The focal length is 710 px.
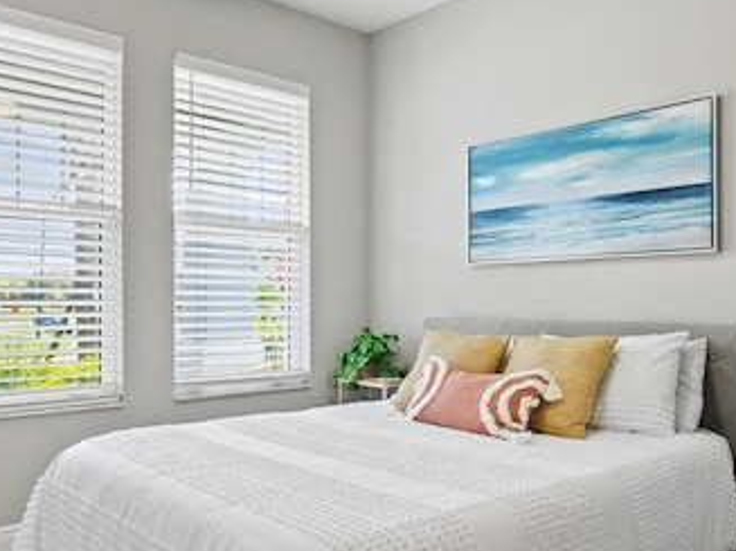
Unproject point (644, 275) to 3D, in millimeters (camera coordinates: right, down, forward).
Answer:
(1234, 6, 3267)

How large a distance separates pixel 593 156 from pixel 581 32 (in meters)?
0.62

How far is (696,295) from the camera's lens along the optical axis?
310cm

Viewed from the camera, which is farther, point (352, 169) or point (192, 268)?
point (352, 169)

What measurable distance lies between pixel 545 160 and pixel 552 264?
1.68 ft

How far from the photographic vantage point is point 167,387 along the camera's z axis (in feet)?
11.7

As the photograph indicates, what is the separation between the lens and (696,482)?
2421mm

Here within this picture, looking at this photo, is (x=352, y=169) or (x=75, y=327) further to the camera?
(x=352, y=169)

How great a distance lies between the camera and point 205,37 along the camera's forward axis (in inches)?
150

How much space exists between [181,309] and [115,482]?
1704 mm

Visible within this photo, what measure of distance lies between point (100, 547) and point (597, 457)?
155 centimetres

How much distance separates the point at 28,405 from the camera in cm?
310

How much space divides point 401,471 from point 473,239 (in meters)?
2.04

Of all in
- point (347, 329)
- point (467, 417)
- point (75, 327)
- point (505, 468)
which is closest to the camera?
point (505, 468)

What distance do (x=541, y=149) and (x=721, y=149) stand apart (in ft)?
2.72

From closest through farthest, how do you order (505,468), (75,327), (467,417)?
1. (505,468)
2. (467,417)
3. (75,327)

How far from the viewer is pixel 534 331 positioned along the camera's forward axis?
3.51 meters

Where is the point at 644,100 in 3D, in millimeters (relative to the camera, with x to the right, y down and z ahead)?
(1227, -775, 3290)

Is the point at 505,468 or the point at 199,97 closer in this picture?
the point at 505,468

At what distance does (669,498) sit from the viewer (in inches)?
89.4

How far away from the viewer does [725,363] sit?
2879 millimetres

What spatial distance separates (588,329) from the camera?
3.30m

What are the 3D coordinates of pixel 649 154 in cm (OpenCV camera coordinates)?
(123, -53, 323)
